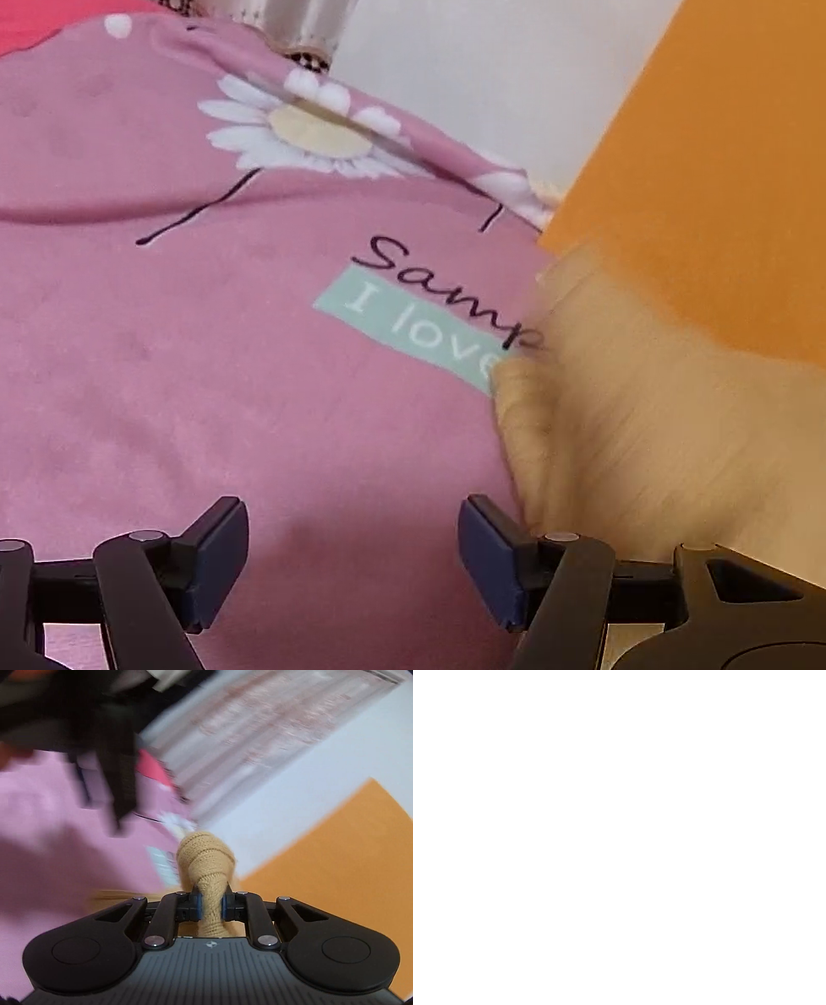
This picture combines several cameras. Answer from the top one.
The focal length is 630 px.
Compare the depth of the spot at pixel 435,664 and the spot at pixel 596,111. Which is farther?
=> the spot at pixel 596,111
The spot at pixel 183,407 or the spot at pixel 796,103: which one is nearer the camera?
=> the spot at pixel 183,407
What's the camera's distance to the spot at pixel 410,571?
=> 0.240 m
Please give distance of the spot at pixel 463,378 from the spot at pixel 410,571.
=> 0.124 m
Can you tell me whether the spot at pixel 644,188 or the spot at pixel 463,378 is closer to the camera?
=> the spot at pixel 463,378
